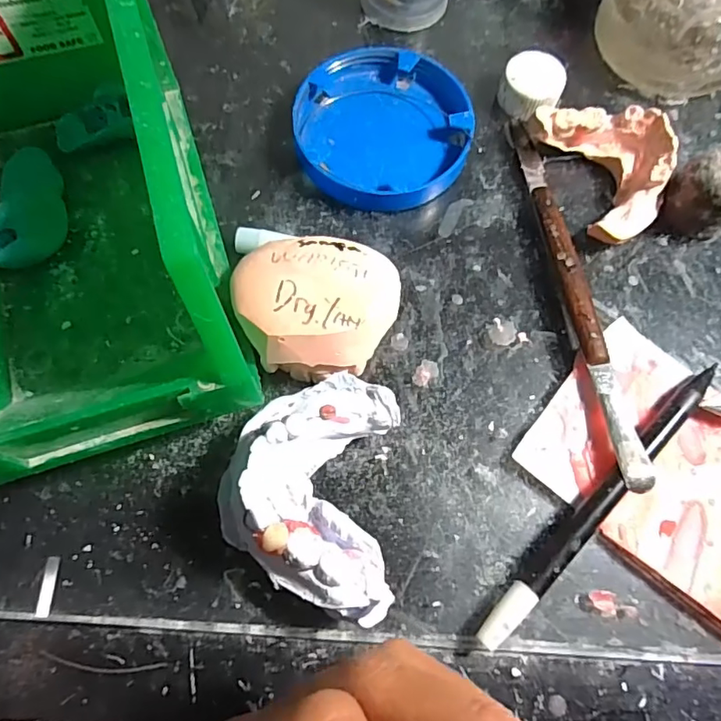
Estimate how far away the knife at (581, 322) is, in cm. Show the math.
Opposite edges: (511, 120), (645, 492)
Actual size across the view ~ 16.4 cm
Size in pixels = sqrt((645 - 511)**2 + (492 - 120)**2) = 395 px
Focal length ~ 540 px
Depth = focal length * actual size / size in pixels = 540 * 16.4 / 395 = 22.4 cm
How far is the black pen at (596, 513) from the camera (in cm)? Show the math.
Opposite edges: (707, 368), (480, 645)
Actual size across the view ~ 13.1 cm
Size in pixels = sqrt((707 - 480)**2 + (645 - 368)**2) = 358 px
Depth = focal length * actual size / size in pixels = 540 * 13.1 / 358 = 19.8 cm
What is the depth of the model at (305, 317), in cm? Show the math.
Opposite edges: (231, 304), (400, 304)
Actual size across the view ~ 6.6 cm
Size in pixels = 400 - 231 = 169 px
Depth = focal length * actual size / size in pixels = 540 * 6.6 / 169 = 21.1 cm
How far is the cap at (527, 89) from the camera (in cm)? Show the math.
Opposite edges: (526, 50), (526, 120)
Actual size across the view ~ 3.3 cm
Size in pixels = 120 - 50 = 70 px
Depth = focal length * actual size / size in pixels = 540 * 3.3 / 70 = 25.5 cm
